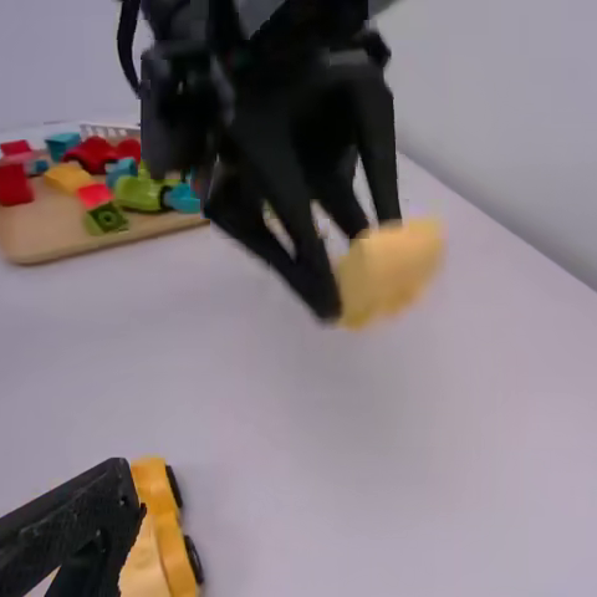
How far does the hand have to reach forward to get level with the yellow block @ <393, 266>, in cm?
about 8.4 cm

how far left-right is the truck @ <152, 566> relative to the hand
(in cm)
left by 10.7 cm

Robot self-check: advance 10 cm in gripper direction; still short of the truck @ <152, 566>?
no

